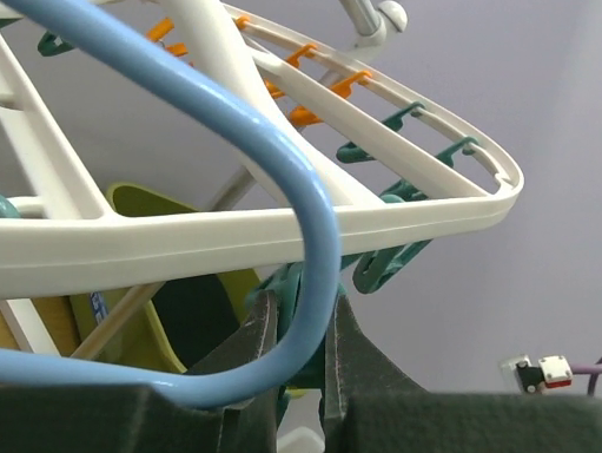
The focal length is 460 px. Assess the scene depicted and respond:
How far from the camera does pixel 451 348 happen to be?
0.703 meters

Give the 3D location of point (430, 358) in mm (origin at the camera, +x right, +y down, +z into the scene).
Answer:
(207, 209, 715)

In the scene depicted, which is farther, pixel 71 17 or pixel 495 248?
pixel 495 248

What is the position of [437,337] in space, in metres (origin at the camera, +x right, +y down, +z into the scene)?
(0.217, 0.177, 0.714)

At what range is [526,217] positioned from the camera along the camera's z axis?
678mm

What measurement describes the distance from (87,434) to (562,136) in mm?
769

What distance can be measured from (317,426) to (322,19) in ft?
2.224

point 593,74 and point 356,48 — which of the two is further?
point 593,74

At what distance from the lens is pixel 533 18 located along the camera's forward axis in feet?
2.318

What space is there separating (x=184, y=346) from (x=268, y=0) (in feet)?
1.651

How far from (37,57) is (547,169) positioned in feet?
2.251

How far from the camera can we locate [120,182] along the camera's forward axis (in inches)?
27.93

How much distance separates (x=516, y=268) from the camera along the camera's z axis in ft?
2.219

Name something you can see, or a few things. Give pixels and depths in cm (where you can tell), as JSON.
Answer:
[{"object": "teal clip", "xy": [285, 293], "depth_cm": 14.1}, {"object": "blue clothes hanger", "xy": [325, 229]}]

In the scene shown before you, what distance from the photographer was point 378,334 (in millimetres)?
754

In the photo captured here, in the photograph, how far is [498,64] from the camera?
0.719 meters

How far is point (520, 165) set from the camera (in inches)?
27.11

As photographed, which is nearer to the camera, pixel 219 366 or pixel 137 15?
pixel 219 366
